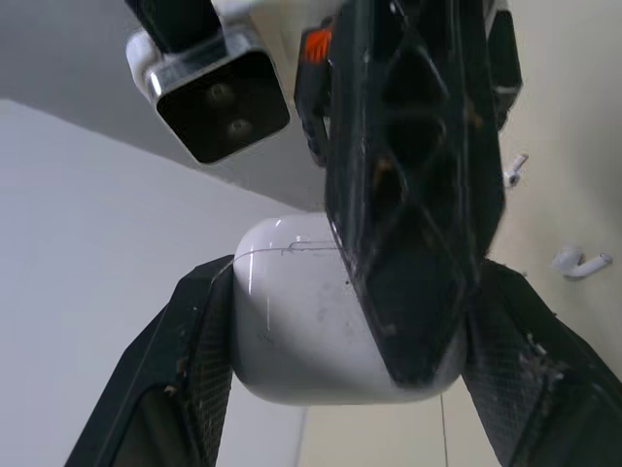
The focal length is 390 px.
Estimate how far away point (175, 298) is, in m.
0.07
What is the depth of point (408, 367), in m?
0.06
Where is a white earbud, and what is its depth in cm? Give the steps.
Position in the image: (567, 262)
Endpoints: (555, 258), (600, 269)
Size in the image = sqrt((600 - 555)^2 + (269 - 258)^2) = 46 px
Physical size: about 2.5 cm
Depth = focal length * physical size / size in the image = 390 * 2.5 / 46 = 21.2 cm
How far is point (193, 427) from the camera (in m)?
0.06
